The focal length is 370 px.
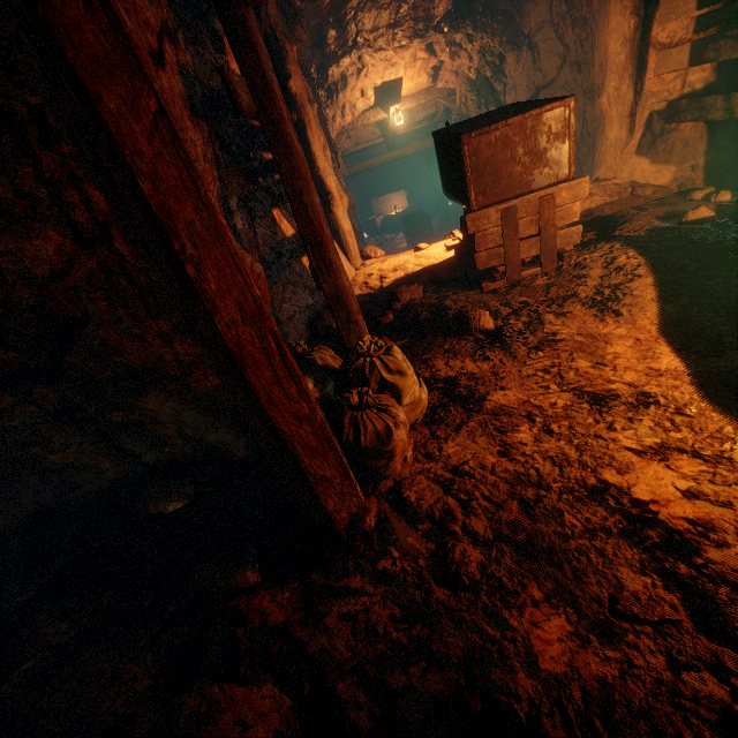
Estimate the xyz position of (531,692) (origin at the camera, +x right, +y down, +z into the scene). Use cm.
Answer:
(58, 116, 132)

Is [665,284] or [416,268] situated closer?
[665,284]

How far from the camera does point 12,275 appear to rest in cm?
186

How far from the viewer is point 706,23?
3820mm

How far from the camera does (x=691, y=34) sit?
4.00m

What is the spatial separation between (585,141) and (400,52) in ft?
15.4

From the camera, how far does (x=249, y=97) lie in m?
2.48

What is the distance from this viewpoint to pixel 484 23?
24.8 ft

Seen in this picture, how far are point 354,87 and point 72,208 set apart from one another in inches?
373

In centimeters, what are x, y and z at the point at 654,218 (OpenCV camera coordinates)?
(334, -176, 432)

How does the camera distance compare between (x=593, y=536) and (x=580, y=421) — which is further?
(x=580, y=421)

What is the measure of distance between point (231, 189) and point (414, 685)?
383 centimetres

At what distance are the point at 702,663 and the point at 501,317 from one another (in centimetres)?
262

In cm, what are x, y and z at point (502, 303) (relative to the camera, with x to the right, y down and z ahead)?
(131, -64, 362)

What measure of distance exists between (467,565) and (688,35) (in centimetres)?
595

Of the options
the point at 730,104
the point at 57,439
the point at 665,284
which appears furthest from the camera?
the point at 730,104

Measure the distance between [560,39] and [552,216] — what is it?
18.1ft

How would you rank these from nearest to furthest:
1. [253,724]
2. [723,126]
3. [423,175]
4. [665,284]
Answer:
[253,724] < [665,284] < [723,126] < [423,175]

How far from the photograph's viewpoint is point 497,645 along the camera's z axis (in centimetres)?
148

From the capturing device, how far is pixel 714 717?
114cm

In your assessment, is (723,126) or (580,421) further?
(723,126)

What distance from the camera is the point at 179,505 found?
278 centimetres

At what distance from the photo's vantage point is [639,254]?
351cm
